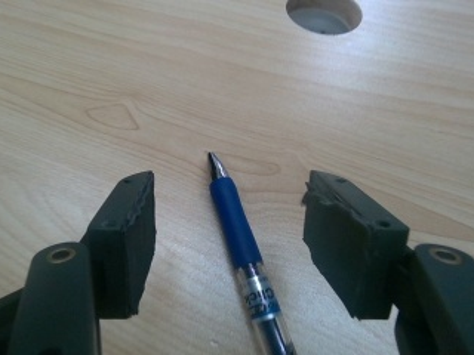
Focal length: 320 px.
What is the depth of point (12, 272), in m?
0.131
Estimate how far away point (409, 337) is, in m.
0.064
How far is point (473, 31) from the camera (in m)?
0.203
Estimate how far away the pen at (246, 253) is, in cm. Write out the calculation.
True size: about 1.0 cm
Opposite edges: (232, 259), (257, 250)
Apparent size = sqrt((257 - 232)^2 + (259 - 250)^2) = 27 px
Distance = focal length * true size / apparent size = 320 * 1.0 / 27 = 11.9 cm
